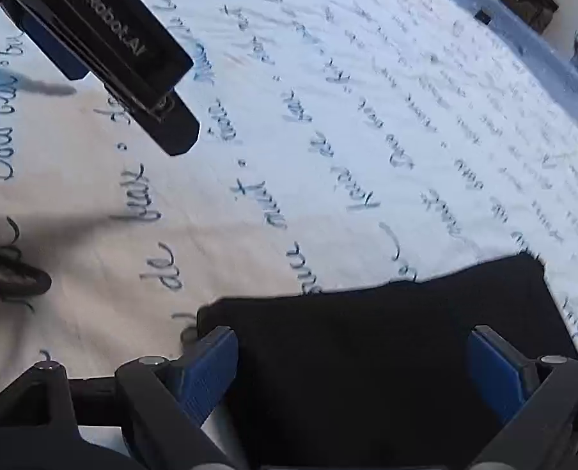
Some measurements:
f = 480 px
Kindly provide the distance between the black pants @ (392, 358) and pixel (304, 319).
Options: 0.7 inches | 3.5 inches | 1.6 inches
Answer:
1.6 inches
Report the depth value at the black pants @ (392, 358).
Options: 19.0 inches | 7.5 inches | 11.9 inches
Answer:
7.5 inches
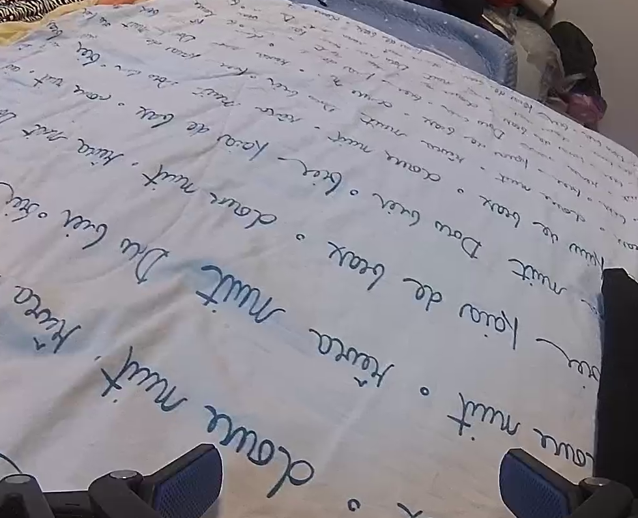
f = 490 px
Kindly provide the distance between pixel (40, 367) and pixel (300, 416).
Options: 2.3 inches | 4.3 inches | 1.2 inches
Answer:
4.3 inches
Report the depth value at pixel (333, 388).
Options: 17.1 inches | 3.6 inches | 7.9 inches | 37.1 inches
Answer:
7.9 inches
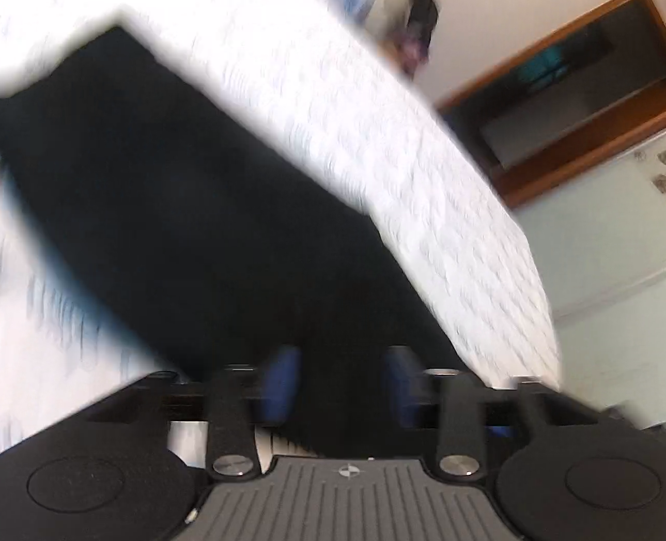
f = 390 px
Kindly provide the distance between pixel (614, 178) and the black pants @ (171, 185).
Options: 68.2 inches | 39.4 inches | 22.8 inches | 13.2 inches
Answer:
68.2 inches
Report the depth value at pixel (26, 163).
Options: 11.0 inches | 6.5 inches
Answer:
6.5 inches
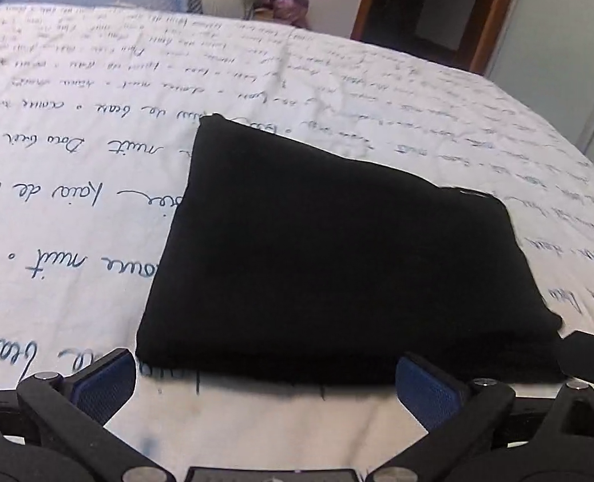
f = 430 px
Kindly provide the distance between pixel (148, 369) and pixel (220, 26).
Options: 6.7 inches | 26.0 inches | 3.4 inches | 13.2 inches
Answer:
26.0 inches
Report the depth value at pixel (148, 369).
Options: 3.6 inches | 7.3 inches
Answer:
7.3 inches
